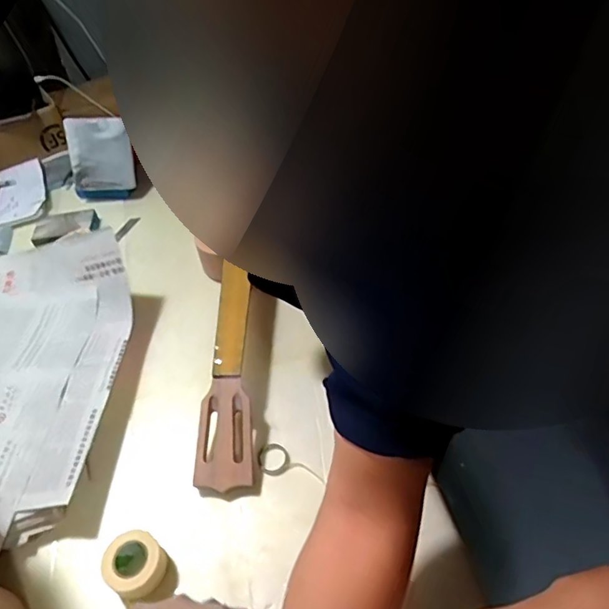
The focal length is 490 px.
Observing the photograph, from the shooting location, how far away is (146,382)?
65.8 cm

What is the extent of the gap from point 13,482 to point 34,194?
0.594m

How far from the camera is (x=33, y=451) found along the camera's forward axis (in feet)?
1.828

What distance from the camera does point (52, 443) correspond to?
22.06 inches

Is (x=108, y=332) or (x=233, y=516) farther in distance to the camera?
(x=108, y=332)

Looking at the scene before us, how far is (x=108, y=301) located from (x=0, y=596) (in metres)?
0.361

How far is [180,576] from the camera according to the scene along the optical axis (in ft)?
1.651

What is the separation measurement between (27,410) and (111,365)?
0.107 metres

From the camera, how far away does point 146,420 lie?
617 millimetres

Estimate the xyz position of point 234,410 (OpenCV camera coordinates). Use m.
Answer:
(-0.082, 0.124, 0.577)

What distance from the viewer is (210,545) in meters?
0.519

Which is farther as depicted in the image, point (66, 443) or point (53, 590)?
point (66, 443)

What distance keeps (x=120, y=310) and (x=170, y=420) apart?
17.8 centimetres

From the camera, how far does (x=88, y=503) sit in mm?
553

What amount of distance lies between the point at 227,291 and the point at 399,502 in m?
0.402

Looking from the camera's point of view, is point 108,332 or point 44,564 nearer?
point 44,564

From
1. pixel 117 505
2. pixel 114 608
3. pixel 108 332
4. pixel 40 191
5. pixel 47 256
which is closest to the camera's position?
pixel 114 608

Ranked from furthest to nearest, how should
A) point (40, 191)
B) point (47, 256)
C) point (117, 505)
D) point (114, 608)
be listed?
point (40, 191), point (47, 256), point (117, 505), point (114, 608)

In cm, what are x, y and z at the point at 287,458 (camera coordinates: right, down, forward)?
(-1.9, 18.0, 57.1)

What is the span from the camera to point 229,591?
0.487m

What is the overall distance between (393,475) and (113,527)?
0.349 metres

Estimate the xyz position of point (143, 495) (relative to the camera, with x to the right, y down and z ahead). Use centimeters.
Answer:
(-18.2, 21.6, 55.5)

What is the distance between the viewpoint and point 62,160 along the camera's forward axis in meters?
0.994
